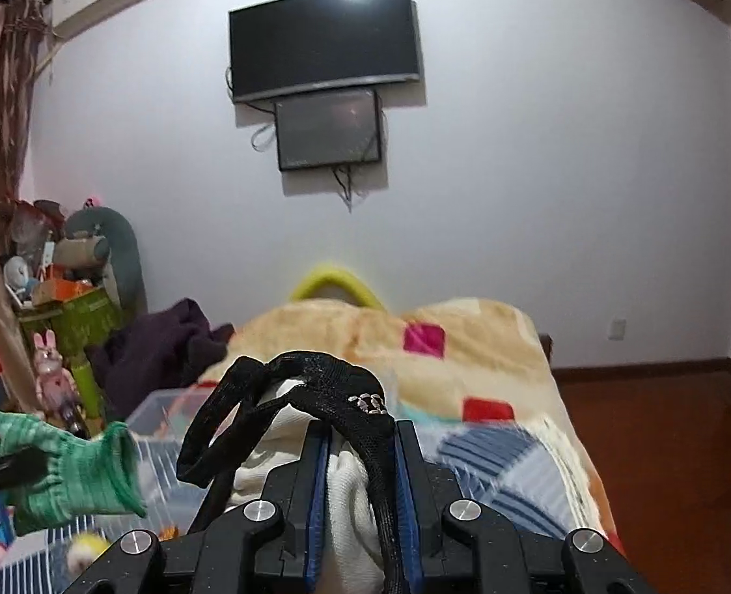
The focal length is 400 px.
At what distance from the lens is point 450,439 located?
13.32 inches

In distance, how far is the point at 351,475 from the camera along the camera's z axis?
0.309ft

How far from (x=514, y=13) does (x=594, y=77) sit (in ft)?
1.378

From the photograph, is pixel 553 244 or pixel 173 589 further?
pixel 553 244

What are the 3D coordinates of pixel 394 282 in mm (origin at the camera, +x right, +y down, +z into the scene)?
(117, -58, 1645)

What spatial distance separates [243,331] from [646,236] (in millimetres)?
1670

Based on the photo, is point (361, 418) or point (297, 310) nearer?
point (361, 418)

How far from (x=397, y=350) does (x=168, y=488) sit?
1.746 feet

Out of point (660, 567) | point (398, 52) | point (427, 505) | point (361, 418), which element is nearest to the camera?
point (427, 505)

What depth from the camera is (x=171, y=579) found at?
5.5cm

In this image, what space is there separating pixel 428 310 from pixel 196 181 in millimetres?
1238

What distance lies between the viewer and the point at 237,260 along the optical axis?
167.9 cm

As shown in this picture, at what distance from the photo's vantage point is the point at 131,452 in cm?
19.2

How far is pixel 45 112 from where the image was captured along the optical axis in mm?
1522

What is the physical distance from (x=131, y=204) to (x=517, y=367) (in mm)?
1762

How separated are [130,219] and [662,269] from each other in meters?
2.499

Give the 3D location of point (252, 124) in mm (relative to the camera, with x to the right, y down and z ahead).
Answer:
(-457, -719, 1509)

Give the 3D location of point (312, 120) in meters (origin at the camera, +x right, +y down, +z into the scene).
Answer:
(-0.194, -0.671, 1.415)

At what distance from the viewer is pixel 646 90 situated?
1277 mm

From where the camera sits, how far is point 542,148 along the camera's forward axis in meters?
1.426

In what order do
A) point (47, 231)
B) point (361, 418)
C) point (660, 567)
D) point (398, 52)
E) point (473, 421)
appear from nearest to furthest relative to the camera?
point (361, 418), point (473, 421), point (660, 567), point (398, 52), point (47, 231)

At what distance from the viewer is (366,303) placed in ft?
5.349

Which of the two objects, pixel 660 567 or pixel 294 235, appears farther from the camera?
pixel 294 235
